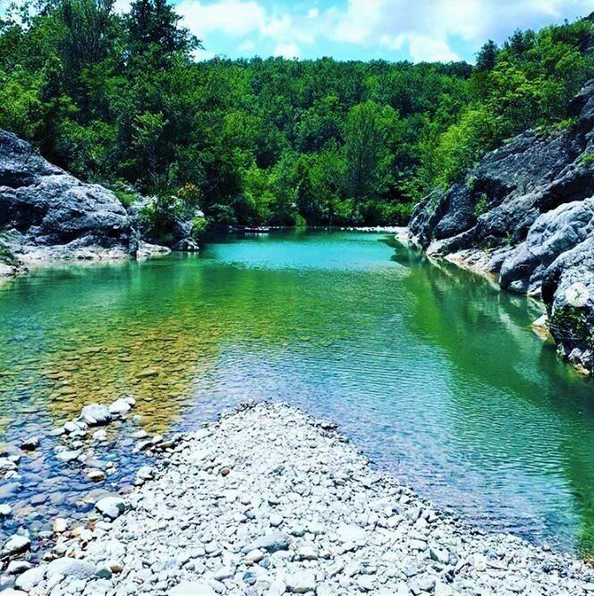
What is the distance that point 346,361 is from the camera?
19.5 meters

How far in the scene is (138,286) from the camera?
3419cm

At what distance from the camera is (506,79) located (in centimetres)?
6059

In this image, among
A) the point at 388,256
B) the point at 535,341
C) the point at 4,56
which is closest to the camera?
the point at 535,341

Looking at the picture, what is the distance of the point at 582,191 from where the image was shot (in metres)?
37.2

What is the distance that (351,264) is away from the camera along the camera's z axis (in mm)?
47531

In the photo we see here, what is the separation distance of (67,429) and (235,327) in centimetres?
1139

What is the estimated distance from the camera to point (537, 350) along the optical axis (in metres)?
21.6

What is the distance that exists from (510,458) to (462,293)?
22747 mm

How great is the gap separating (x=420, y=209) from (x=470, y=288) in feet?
141

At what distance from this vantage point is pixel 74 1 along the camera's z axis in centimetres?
7856

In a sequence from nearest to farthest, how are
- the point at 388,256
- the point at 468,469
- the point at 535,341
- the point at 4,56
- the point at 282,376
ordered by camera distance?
the point at 468,469
the point at 282,376
the point at 535,341
the point at 388,256
the point at 4,56

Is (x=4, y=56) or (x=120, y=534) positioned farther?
(x=4, y=56)

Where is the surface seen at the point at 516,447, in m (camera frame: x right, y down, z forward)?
(5.21, 3.53, 13.13)

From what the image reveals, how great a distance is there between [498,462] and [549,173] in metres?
39.1

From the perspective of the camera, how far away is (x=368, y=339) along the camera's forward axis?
2244cm

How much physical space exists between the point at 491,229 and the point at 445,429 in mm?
36653

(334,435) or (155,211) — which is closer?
(334,435)

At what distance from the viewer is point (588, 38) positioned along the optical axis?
78188 mm

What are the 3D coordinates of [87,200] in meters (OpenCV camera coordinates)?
(-18.40, -8.51, 48.56)

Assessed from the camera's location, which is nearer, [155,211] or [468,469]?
[468,469]

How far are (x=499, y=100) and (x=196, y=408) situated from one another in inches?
2209

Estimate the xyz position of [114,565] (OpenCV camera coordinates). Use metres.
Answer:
(-2.62, 3.82, 7.92)
